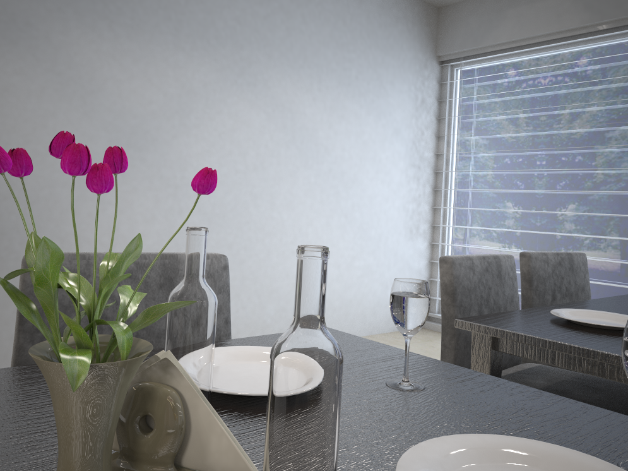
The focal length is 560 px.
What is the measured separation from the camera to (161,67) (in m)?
2.82

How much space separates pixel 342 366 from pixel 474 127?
4.10 m

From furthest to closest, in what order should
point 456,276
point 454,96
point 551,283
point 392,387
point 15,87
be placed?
point 454,96, point 15,87, point 551,283, point 456,276, point 392,387

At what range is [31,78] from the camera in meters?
2.43

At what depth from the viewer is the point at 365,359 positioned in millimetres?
875

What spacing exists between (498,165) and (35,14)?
10.2 ft

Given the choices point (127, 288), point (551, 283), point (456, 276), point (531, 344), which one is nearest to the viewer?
point (127, 288)

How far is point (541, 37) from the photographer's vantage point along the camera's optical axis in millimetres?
3665

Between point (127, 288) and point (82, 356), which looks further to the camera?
point (127, 288)

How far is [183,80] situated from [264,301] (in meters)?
1.35

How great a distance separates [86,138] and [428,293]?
2.30 m

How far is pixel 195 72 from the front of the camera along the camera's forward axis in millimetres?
2943

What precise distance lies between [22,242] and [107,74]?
87cm

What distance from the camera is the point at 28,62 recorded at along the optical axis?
7.92 ft

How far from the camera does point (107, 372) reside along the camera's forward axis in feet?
1.30

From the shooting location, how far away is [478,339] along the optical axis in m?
1.25

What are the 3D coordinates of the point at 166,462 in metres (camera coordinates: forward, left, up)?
(0.46, 0.12, -0.18)

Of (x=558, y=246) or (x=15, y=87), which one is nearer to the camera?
(x=15, y=87)

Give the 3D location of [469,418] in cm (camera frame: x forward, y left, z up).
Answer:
(65, -18, -21)

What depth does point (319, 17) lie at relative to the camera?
3473 mm

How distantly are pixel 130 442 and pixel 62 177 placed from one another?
7.75ft

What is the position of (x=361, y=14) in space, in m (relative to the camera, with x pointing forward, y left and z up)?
(3.72, -0.32, 1.51)

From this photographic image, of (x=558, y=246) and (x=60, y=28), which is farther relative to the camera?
(x=558, y=246)
